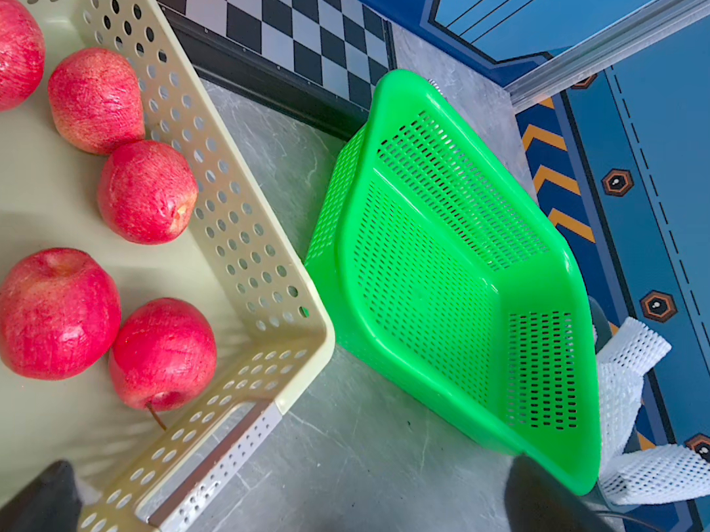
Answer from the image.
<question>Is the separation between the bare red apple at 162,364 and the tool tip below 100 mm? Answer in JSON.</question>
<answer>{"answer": false}</answer>
